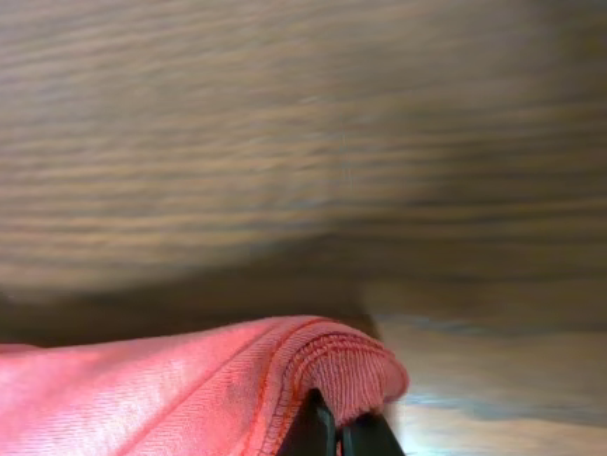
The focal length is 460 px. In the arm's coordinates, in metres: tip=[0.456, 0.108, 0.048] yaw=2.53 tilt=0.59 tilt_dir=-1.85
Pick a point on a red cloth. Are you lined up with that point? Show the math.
Red cloth: pixel (138, 421)
Where the gripper would land: (372, 378)
Offset right in the picture ≈ -0.077 m
Offset up in the picture ≈ -0.015 m
Picture right, in the arm's axes = (cos(yaw), sin(yaw)) = (cos(2.53), sin(2.53)) = (-0.819, 0.574)
Picture up, in the arm's axes = (-sin(yaw), cos(yaw)) = (-0.574, -0.819)
Move = offset right · picture right + offset up · picture up = -0.077 · (-0.819, 0.574) + (-0.015) · (-0.574, -0.819) = (0.072, -0.032) m
Target = tip + move = (0.456, 0.108) + (0.072, -0.032) = (0.528, 0.076) m
Distance to move = √(0.072² + (-0.032)²) = 0.079 m
Lined up (within 0.02 m)? 0.079 ≥ 0.02, so no
